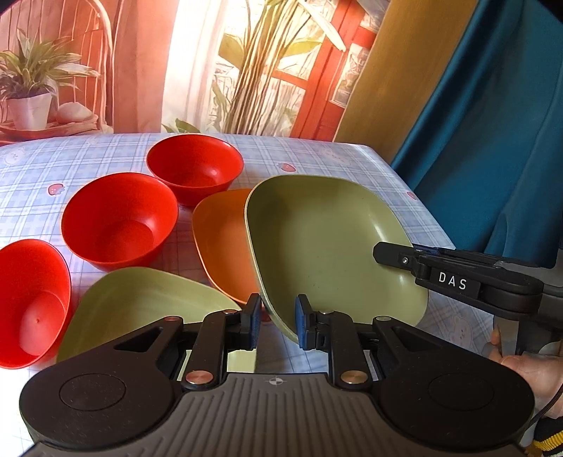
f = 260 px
### Need depth of the spot at pixel (93, 306) from the camera. Roughly is fine.
15 cm.

### Along the viewing direction, how far away is the spot at pixel (177, 403)? Roughly is fine.
5 cm.

### Which is nearer to us in this shot, the spot at pixel (448, 331) or the spot at pixel (95, 291)?
The spot at pixel (95, 291).

### How far is the spot at pixel (93, 306) located from the spot at pixel (472, 65)? Roughly is fine.
77 cm.

### Would you say the spot at pixel (319, 34) sits under 20 cm away from the camera?
No.

### Distance of the spot at pixel (472, 65) from the lens? Roughly is fine.
39 cm.

### From the camera, how far is the spot at pixel (214, 48)? Roughly is fine.
37 cm.

